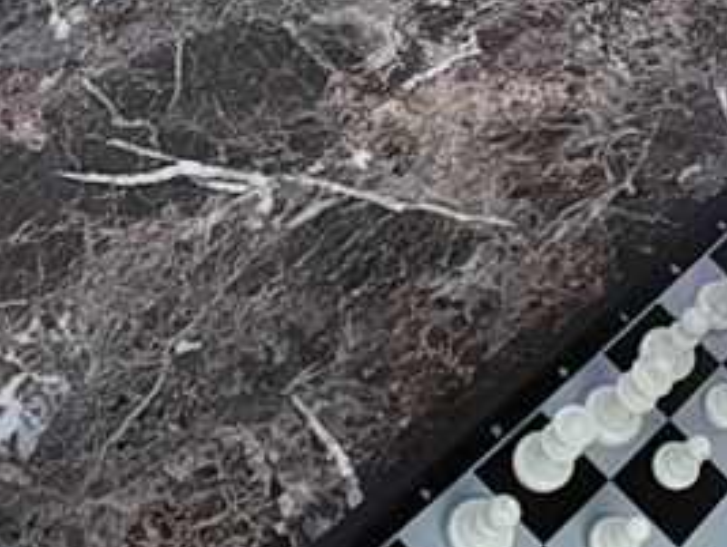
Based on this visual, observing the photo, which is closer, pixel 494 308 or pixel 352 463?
pixel 352 463

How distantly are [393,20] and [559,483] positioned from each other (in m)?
0.214

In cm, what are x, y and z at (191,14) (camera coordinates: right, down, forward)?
(-7.4, -10.9, 38.3)

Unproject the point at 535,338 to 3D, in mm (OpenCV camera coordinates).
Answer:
(60, 23, 325)

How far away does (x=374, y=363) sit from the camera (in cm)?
31.5

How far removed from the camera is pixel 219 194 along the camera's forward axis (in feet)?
1.119

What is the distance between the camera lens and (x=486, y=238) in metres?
0.344

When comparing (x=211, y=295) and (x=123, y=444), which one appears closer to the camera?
(x=123, y=444)

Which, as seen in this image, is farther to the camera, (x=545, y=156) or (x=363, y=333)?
(x=545, y=156)

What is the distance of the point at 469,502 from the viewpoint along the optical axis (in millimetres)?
269

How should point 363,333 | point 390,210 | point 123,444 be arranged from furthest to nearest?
1. point 390,210
2. point 363,333
3. point 123,444

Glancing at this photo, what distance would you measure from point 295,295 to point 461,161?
8.8 cm

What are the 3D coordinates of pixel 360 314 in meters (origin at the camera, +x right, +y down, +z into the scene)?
(-0.001, 0.014, 0.323)

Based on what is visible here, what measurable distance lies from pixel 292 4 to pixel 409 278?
0.462 feet

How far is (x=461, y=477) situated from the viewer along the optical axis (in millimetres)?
281

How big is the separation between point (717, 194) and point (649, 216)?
0.029 m

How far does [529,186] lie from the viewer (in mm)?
358

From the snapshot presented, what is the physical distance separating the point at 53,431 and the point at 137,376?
1.32 inches

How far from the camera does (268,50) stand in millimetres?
378

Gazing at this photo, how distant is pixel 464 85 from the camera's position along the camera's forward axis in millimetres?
379

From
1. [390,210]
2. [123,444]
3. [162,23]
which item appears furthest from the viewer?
[162,23]

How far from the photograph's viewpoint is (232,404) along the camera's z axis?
0.302m

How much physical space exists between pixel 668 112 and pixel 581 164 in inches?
2.19
